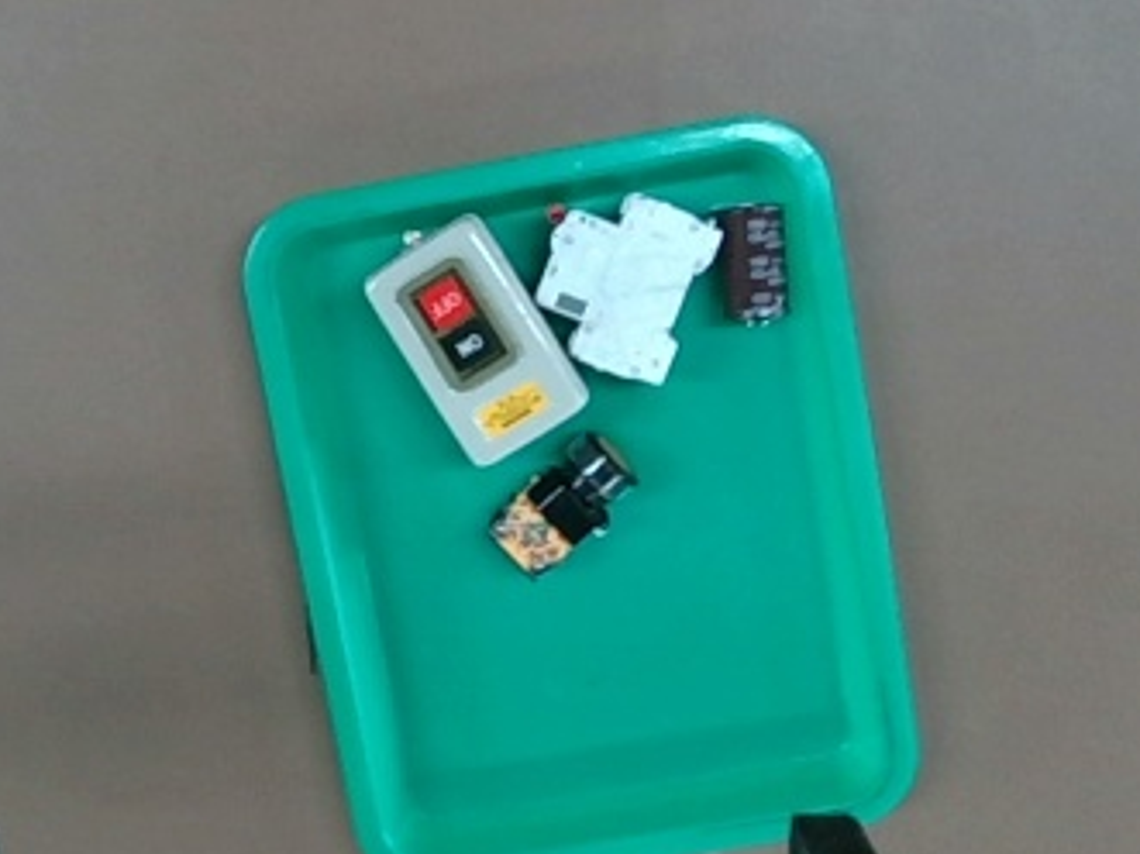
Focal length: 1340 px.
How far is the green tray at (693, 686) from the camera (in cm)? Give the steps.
Real span ≈ 26.5 cm
Opposite edges: (302, 561), (874, 457)
Span in the image = √((874 - 302)² + (561 - 457)²) = 581 px
Depth = focal length · real span / span in the image = 1340 · 26.5 / 581 = 61.1 cm
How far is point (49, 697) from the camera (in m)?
0.649
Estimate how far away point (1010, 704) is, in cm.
63.5
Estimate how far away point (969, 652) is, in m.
0.633
